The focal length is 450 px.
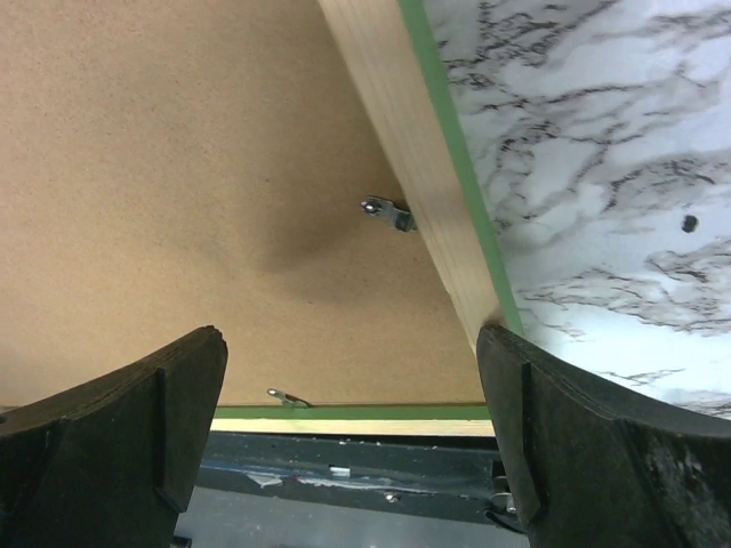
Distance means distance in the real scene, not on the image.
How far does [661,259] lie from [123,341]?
232 millimetres

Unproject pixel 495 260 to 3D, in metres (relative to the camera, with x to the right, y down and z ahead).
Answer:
(0.040, -0.005, 0.143)

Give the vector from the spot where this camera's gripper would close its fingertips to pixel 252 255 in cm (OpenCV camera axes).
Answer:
(-3.5, -2.7, 0.9)

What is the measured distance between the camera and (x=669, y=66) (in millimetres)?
100

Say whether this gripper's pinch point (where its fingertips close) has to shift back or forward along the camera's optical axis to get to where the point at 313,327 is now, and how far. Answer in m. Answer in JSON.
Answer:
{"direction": "forward", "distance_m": 0.029}

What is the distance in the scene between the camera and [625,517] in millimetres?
67

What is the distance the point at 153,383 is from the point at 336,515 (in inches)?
14.87

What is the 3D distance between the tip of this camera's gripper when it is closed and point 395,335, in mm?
27

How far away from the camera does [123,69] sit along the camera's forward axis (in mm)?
122

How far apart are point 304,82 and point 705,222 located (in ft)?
0.38

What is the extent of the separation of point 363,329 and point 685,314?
11.2 centimetres

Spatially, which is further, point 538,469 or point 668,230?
point 668,230

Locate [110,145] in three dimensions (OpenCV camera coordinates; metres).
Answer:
(-0.082, -0.042, 0.141)

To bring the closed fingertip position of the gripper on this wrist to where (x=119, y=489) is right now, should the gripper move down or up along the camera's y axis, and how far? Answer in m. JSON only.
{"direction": "down", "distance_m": 0.021}

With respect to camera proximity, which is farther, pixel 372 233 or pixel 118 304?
pixel 118 304

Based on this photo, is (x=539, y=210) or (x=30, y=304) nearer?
(x=539, y=210)

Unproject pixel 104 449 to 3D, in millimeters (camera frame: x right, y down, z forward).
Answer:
(-48, 31, 80)

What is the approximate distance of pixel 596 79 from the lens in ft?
0.34

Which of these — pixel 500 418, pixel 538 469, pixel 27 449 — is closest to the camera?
pixel 27 449

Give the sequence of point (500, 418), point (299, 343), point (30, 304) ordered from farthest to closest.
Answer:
1. point (30, 304)
2. point (299, 343)
3. point (500, 418)

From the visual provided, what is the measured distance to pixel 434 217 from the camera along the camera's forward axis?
0.414ft

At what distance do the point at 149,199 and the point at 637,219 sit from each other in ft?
0.51

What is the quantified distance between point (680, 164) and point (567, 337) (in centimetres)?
7.8

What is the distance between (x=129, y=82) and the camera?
4.88 inches

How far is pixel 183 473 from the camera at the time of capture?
0.11m

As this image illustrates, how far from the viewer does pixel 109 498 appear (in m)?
0.08

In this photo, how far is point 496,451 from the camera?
25.9cm
